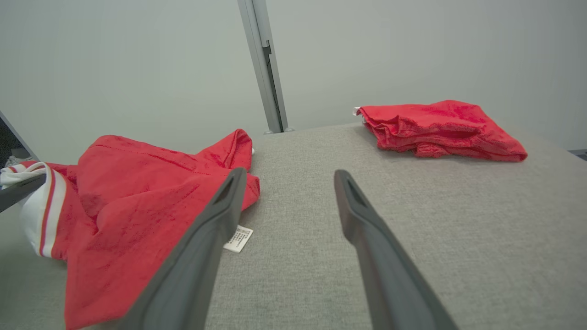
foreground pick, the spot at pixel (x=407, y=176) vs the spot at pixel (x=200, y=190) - The spot at pixel (x=200, y=190).
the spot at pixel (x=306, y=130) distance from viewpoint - 41.8 cm.
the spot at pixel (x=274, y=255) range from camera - 19.0 cm.
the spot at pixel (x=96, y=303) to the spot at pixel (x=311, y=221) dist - 17.9 cm.
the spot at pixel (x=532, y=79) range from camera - 56.5 cm.
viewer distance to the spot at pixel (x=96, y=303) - 15.6 cm.
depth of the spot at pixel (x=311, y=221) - 21.4 cm.
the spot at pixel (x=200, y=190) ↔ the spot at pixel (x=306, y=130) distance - 25.4 cm.
